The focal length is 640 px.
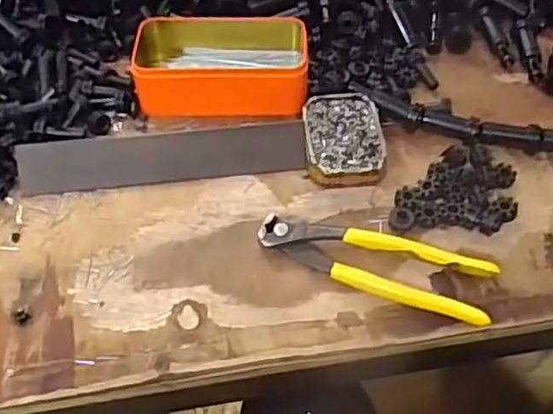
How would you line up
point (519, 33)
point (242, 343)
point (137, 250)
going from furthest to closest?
point (519, 33) > point (137, 250) > point (242, 343)

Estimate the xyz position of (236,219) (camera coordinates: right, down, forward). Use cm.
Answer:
(-2.9, 0.9, 47.7)

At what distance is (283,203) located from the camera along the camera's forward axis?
0.488 metres

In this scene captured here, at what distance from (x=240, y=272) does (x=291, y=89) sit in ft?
0.552

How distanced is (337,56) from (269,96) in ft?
0.248

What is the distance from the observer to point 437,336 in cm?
41.4

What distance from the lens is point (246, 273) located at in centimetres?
44.9

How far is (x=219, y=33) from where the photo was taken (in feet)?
1.865

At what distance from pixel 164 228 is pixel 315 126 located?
0.143 m

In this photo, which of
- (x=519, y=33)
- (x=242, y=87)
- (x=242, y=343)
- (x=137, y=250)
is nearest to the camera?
(x=242, y=343)

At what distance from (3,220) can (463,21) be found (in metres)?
0.438

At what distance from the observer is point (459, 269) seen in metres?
0.436

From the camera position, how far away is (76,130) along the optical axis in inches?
20.50

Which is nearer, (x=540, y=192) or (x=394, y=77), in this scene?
(x=540, y=192)

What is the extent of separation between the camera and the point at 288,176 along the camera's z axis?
1.635 ft

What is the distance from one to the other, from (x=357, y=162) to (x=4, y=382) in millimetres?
285

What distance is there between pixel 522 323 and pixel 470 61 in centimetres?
27.0

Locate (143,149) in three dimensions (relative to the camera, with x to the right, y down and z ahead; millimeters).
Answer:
(-104, -45, 503)

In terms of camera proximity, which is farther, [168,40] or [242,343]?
[168,40]

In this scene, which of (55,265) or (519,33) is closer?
(55,265)

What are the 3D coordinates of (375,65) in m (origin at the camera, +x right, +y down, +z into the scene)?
(0.087, -0.124, 0.555)

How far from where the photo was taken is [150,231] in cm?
47.2

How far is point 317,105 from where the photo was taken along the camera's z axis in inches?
20.57
